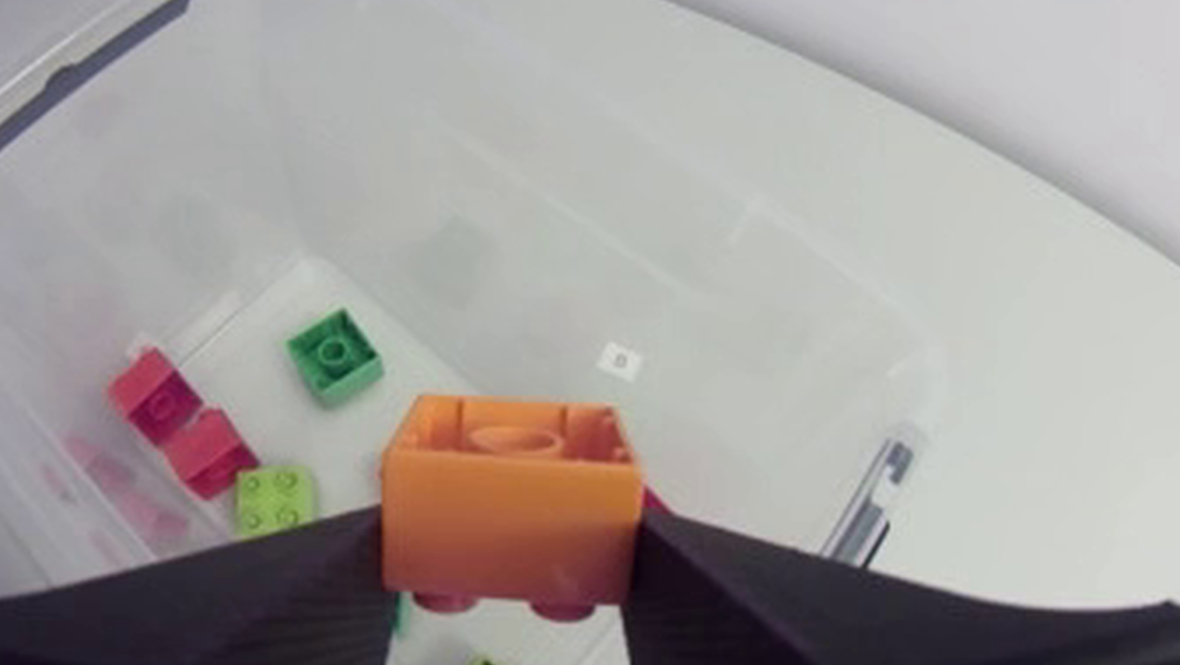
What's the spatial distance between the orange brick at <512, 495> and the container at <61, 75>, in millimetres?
~233 mm

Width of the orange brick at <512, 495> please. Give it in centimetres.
Somewhere near 3.0 cm.

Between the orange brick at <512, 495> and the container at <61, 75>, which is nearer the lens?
The orange brick is closer to the camera.

